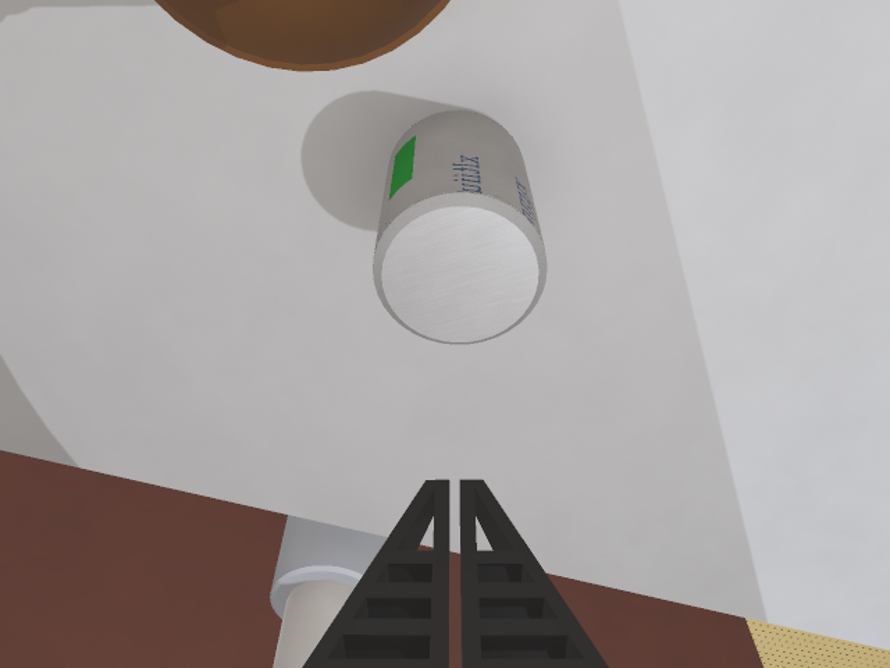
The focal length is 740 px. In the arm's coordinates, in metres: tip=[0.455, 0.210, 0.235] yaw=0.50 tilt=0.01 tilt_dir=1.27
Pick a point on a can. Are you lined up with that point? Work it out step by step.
Can: pixel (458, 231)
Going straight down, the gripper lands at: (447, 59)
Gap right in the image ~ 0.003 m
Gap up in the image ~ -0.040 m
Image right, in the arm's axes = (cos(yaw), sin(yaw)) = (cos(0.50), sin(0.50)) = (0.878, 0.479)
Image up, in the arm's axes = (-sin(yaw), cos(yaw)) = (-0.479, 0.878)
Move = gap right * image right + gap up * image up = 0.003 * (0.878, 0.479) + (-0.040) * (-0.479, 0.878) = (0.022, -0.034) m
Target = tip + move = (0.455, 0.210) + (0.022, -0.034) = (0.477, 0.176) m
Distance to move = sqrt(0.022**2 + (-0.034)**2) = 0.040 m
Lined up (within 0.02 m)? 0.040 >= 0.02, so no
